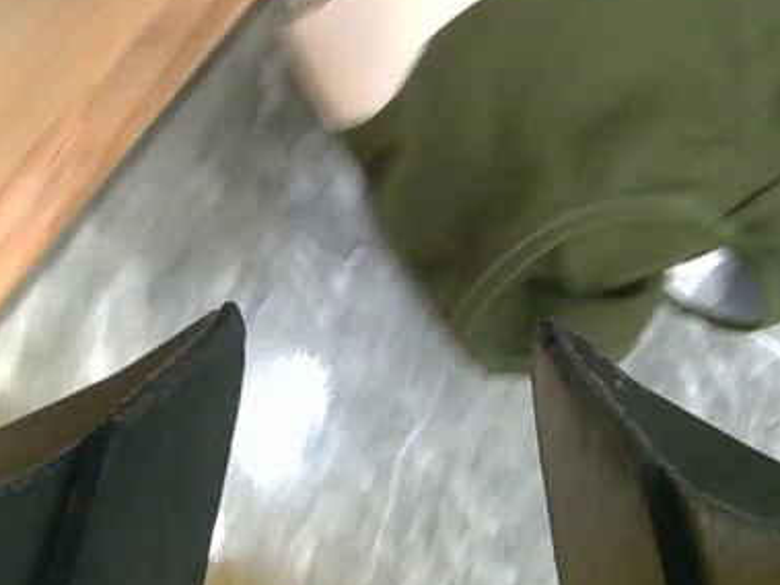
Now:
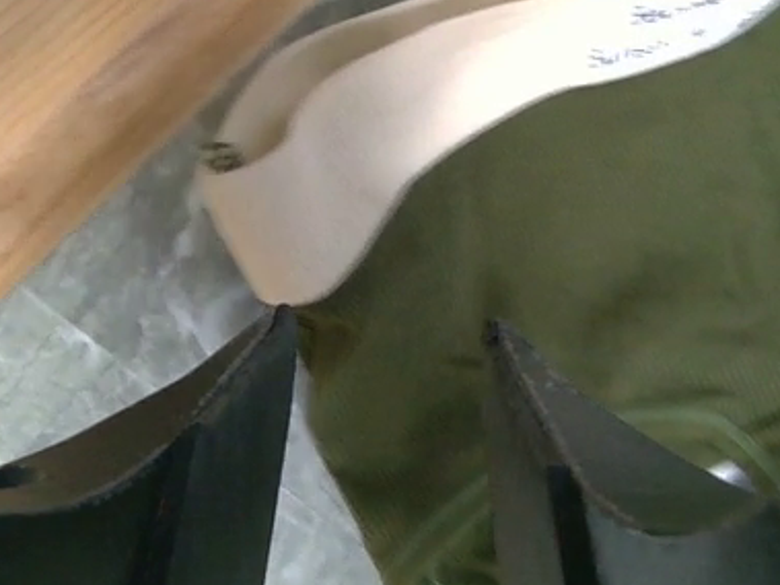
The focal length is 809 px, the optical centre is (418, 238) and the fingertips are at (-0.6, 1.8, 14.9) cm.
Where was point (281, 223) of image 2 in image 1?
[339, 62]
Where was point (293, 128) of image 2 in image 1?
out of view
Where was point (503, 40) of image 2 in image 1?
out of view
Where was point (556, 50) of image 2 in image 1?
out of view
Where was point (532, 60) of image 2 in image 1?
out of view
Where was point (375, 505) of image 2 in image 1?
[436, 279]
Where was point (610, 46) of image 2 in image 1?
out of view
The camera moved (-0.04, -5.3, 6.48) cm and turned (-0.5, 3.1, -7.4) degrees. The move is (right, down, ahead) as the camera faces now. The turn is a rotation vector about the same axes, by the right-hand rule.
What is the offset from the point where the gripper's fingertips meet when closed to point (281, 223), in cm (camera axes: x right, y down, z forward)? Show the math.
Same point in image 1: (339, 62)
Lens distortion: small
With the camera's turn undone = (339, 62) rotated by (0.5, -3.1, 7.4) degrees = (319, 42)
Shift in y = 42 − 223 = -181 px
Pixels from centre = 42 − 238 = -196 px
Depth = (focal length × move down − pixels from centre × move ahead) / shift = (809 × (-5.3) − (-196) × 6.48) / (-181) = (-4287.7 − (-1270.08)) / (-181) = -3017.62 / (-181) = 16.7 cm
Right of the camera = (x − centre x) × depth / focal length = (281 − 418) × 16.7 / 809 = -2.8 cm
Down from the camera = (y − centre y) × depth / focal length = (223 − 238) × 16.7 / 809 = -0.3 cm
From the fingertips = (right, down, depth) − fingertips = (-2.8, -0.3, 16.7) − (-0.6, 1.8, 14.9) = (-2.2, -2.1, 1.8) cm
Between the fingers? no
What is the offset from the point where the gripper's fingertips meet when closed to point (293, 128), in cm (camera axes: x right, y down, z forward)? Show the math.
Same point in image 1: out of view, so can't triangulate
Estimated depth ≈ 17.0 cm
Right of the camera = (x − centre x) × depth / focal length = (293 − 418) × 17.0 / 809 = -2.6 cm
Down from the camera = (y − centre y) × depth / focal length = (128 − 238) × 17.0 / 809 = -2.3 cm
From the fingertips = (right, down, depth) − fingertips = (-2.6, -2.3, 17.0) − (-0.6, 1.8, 14.9) = (-2.0, -4.1, 2.1) cm
Between the fingers? no
